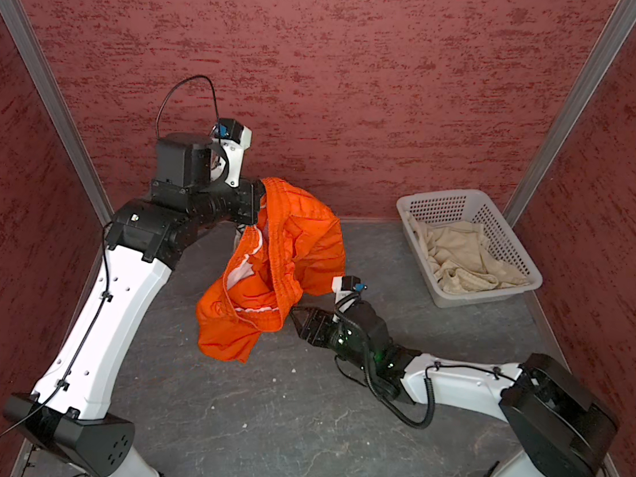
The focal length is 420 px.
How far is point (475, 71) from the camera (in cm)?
92.2
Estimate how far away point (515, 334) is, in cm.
100.8
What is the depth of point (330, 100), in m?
0.969
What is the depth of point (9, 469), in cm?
84.2
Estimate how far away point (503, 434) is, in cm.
86.0
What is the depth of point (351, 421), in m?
0.869
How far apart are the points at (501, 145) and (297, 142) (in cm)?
52.8
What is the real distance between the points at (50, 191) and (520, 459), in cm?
106.0
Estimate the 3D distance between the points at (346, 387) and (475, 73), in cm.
75.4
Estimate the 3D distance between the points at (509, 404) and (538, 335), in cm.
65.7
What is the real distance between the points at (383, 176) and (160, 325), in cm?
70.0
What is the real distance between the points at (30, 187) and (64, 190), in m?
0.140
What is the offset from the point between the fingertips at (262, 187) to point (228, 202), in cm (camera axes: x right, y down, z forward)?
-4.0, 4.2, -11.3
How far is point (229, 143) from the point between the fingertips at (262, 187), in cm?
12.8
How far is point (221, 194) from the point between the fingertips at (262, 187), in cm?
13.4
